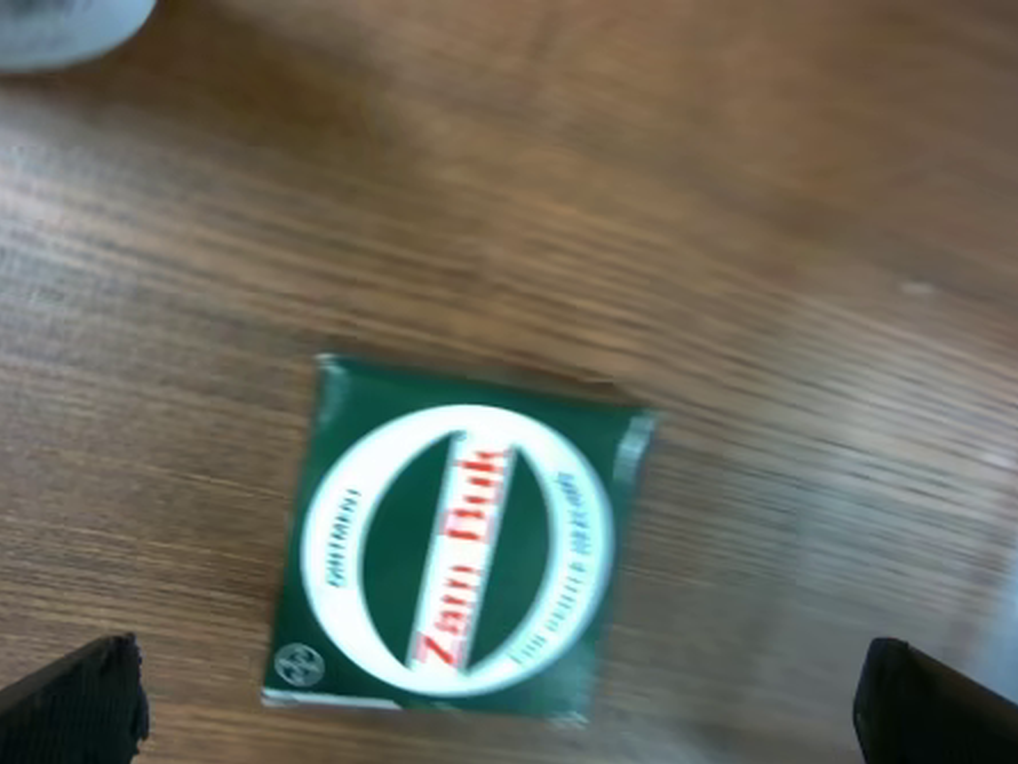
Q1. Tell me if the green Zam-Buk box would slide into a 110 millimetres opening without touching the sides.
1: No
2: Yes
A1. 2

Q2. How far off is the green Zam-Buk box from whoever took this picture?
1: 41 millimetres
2: 251 millimetres
3: 137 millimetres
4: 75 millimetres
A2. 3

